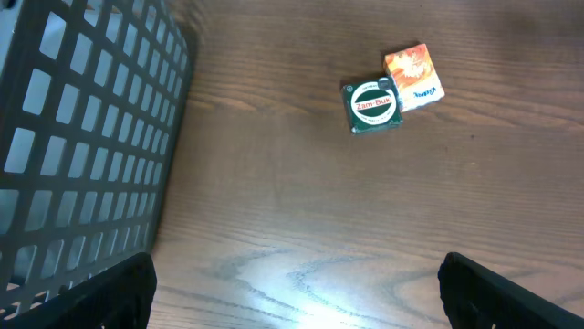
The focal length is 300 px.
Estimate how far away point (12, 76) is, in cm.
15.1
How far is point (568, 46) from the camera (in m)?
0.388
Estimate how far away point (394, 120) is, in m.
0.367
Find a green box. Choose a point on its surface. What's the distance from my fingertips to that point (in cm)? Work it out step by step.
Where the fingertips would meet: at (291, 270), depth ~ 9.5 cm
Green box: at (370, 96), depth ~ 37.3 cm
Ahead = object depth - fingertip depth = 37.3 - 9.5 = 27.8 cm
Right of the fingertips ~ 9.6 cm
Down from the fingertips ~ -12.0 cm
Total distance = sqrt(ahead**2 + right**2 + down**2) = sqrt(27.8**2 + 9.6**2 + (-12.0)**2) = 31.8 cm
